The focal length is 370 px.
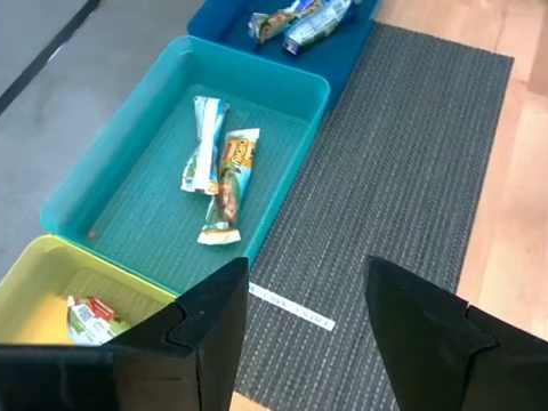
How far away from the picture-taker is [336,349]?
330 mm

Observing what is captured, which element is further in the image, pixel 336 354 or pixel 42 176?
pixel 42 176

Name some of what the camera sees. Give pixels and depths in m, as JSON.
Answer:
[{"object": "yellow bin", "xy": [19, 303], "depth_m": 0.312}]

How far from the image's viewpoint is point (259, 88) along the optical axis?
42.4cm

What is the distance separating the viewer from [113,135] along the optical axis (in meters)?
0.37

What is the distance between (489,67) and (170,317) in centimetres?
53.4

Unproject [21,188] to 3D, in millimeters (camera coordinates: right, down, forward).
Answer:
(-942, -62, 1337)

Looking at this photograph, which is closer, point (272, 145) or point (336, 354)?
point (336, 354)

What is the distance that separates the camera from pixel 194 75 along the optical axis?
0.45 m

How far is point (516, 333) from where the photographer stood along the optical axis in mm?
63

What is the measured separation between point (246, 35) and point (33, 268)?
14.92 inches

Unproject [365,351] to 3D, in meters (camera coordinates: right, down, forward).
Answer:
(0.082, 0.130, 0.329)

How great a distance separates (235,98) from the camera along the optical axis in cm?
45.1

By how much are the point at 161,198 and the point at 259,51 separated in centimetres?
23.6

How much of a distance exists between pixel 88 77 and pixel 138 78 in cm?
22.8

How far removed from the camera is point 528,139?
425 millimetres

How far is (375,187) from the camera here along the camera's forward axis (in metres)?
0.40
